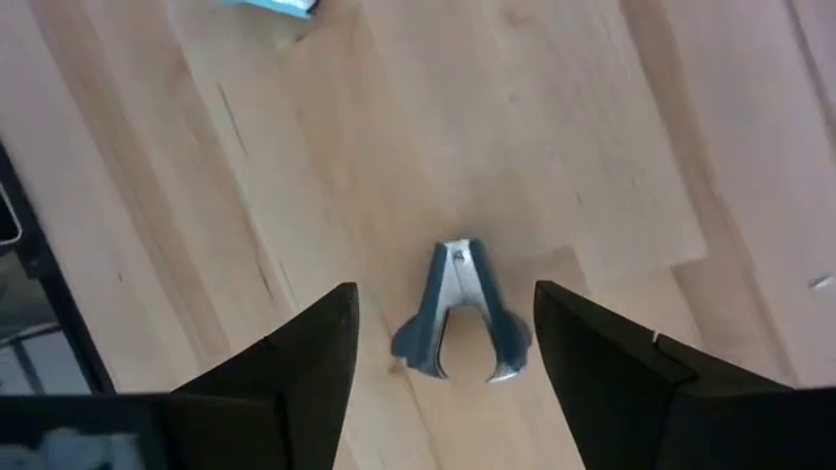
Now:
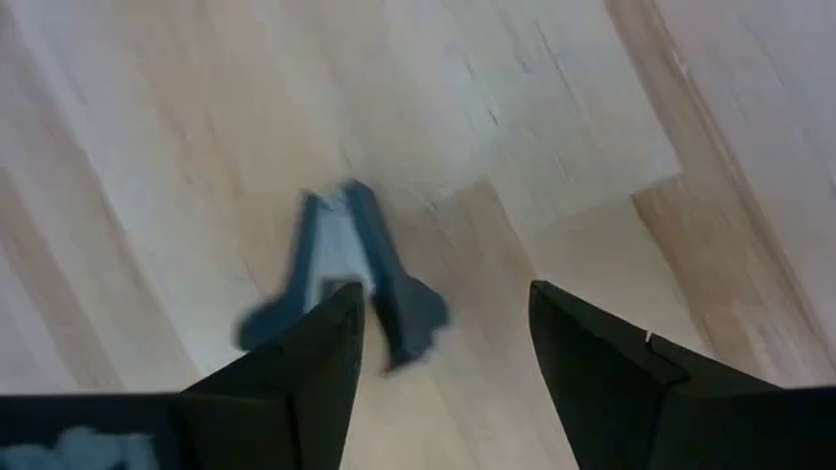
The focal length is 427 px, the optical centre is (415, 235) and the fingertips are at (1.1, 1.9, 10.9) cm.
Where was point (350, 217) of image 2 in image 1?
[467, 262]
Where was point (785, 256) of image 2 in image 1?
[775, 322]
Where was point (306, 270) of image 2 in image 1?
[435, 301]
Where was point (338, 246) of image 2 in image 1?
[464, 286]
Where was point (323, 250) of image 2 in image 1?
[447, 286]
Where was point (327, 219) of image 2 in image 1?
[448, 262]
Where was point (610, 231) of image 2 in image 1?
[654, 289]
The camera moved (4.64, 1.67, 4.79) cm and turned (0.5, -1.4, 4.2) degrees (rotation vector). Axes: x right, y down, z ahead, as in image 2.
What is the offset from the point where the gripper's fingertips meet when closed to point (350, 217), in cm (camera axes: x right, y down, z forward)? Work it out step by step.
In image 1: (467, 262)
Lens distortion: small
With the camera's turn undone = (467, 262) rotated by (-0.5, 1.4, -4.2) degrees = (480, 262)
Shift in x = 480 - 350 = 130 px
Pixels from centre = 480 - 415 = 65 px
Depth = (focal length * move right - pixels from centre * move ahead) / shift = (427 * 4.64 - 65 * 4.79) / 130 = (1981.28 - 311.35) / 130 = 1669.93 / 130 = 12.8 cm
Right of the camera = (x - centre x) * depth / focal length = (350 - 415) * 12.8 / 427 = -1.9 cm
Down from the camera = (y - centre y) * depth / focal length = (217 - 235) * 12.8 / 427 = -0.5 cm
From the fingertips = (right, down, depth) - fingertips = (-1.9, -0.5, 12.8) - (1.1, 1.9, 10.9) = (-3.0, -2.4, 1.9) cm
If I closed now, would that point be between the fingertips? no
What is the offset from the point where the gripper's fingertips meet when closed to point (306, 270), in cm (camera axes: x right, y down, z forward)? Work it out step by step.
In image 1: (435, 301)
Lens distortion: small
With the camera's turn undone = (435, 301) rotated by (-0.5, 1.4, -4.2) degrees = (450, 303)
Shift in x = 450 - 306 = 144 px
Pixels from centre = 450 - 415 = 35 px
Depth = (focal length * move right - pixels from centre * move ahead) / shift = (427 * 4.64 - 35 * 4.79) / 144 = (1981.28 - 167.65) / 144 = 1813.63 / 144 = 12.6 cm
Right of the camera = (x - centre x) * depth / focal length = (306 - 415) * 12.6 / 427 = -3.2 cm
Down from the camera = (y - centre y) * depth / focal length = (270 - 235) * 12.6 / 427 = 1.0 cm
From the fingertips = (right, down, depth) - fingertips = (-3.2, 1.0, 12.6) - (1.1, 1.9, 10.9) = (-4.3, -0.9, 1.7) cm
If I closed now, would that point be between the fingertips? no
